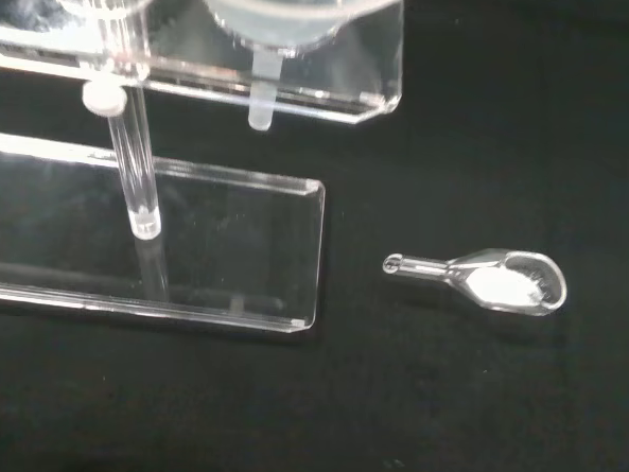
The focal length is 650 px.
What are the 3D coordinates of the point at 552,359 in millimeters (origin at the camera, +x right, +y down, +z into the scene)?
(136, 71, 374)

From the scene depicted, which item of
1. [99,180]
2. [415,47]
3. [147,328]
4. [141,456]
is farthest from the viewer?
[415,47]

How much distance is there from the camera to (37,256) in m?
0.354

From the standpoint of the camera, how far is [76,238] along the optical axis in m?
0.362

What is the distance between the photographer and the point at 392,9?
21.7 centimetres

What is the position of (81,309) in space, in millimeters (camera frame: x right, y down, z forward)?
(-123, 39, 345)

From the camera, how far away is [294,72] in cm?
20.2

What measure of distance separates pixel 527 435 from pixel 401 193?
15.8cm

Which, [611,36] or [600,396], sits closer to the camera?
[600,396]

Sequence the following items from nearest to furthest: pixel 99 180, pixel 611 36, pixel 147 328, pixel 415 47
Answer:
1. pixel 147 328
2. pixel 99 180
3. pixel 415 47
4. pixel 611 36

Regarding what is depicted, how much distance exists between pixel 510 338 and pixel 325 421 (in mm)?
120

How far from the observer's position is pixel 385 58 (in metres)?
0.208

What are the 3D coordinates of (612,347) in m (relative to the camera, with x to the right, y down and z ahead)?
(0.175, 0.065, 0.384)

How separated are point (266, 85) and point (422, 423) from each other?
0.218m

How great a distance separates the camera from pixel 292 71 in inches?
7.95

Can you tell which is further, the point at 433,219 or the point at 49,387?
the point at 433,219

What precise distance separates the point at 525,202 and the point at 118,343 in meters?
0.265

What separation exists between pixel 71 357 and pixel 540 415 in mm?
251

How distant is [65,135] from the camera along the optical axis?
39.2 centimetres

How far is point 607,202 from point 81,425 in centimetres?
34.8

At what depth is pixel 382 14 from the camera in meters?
0.215

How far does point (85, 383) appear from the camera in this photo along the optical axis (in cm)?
32.8
